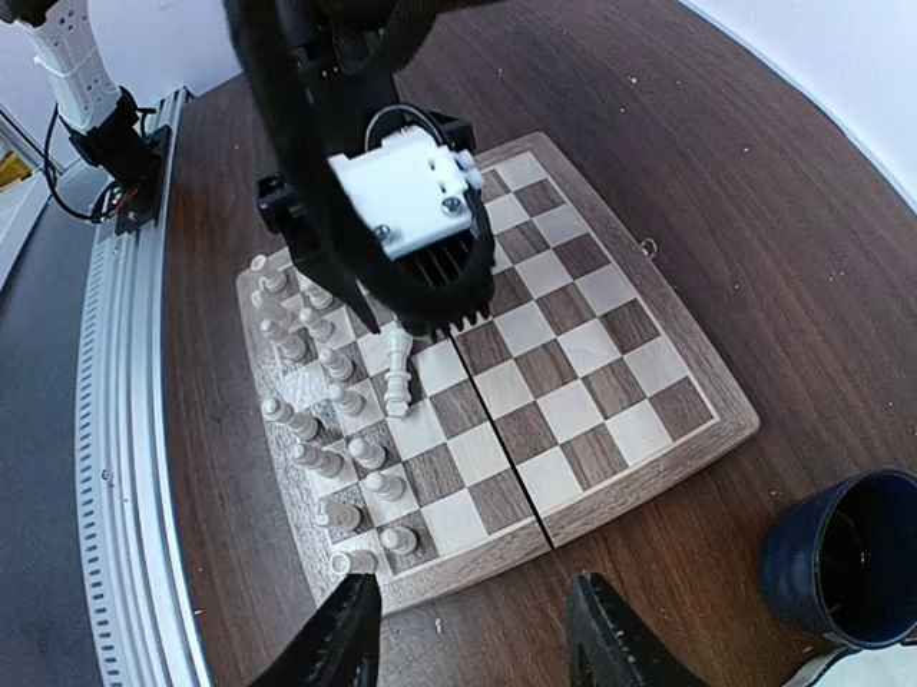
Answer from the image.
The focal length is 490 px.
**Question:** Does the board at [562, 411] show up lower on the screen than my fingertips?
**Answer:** No.

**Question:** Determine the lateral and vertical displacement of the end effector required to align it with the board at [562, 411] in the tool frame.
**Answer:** In the gripper's frame, pointing the fingers straight at the board at [562, 411] calls for a shift of 0.053 metres to the right and 0.062 metres down.

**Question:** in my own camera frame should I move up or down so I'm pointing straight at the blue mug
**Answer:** Move the hand down.

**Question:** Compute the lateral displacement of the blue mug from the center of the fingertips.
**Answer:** My estimate is 0.226 metres to the right.

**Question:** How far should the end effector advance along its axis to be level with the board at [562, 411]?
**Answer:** Close to 0.175 metres.

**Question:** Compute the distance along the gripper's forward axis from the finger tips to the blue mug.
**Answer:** 0.084 metres more.

